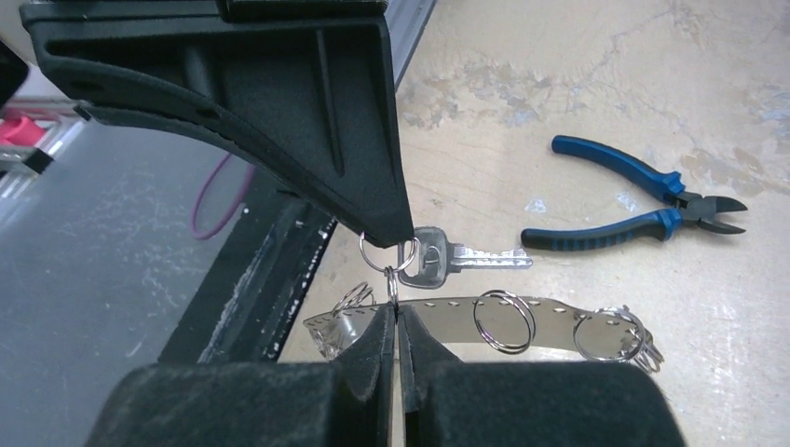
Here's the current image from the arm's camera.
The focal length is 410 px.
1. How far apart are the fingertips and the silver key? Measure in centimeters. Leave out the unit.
3.0
